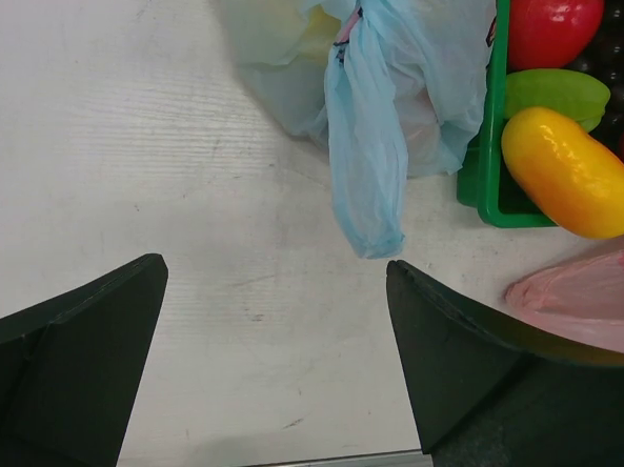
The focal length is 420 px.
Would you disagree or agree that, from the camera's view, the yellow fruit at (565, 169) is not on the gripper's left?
Agree

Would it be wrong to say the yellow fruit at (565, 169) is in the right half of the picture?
No

